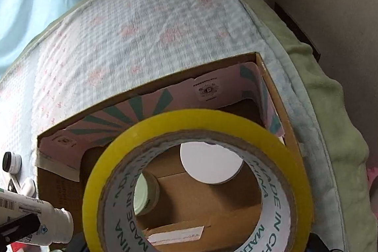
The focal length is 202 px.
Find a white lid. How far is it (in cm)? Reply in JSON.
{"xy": [212, 161], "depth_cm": 20.5}
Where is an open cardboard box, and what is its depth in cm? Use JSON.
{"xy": [287, 127], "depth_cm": 15.4}
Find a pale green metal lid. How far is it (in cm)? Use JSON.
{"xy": [146, 191], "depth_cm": 23.5}
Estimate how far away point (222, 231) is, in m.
0.180
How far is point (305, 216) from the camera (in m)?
0.072
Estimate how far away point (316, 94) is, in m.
0.248
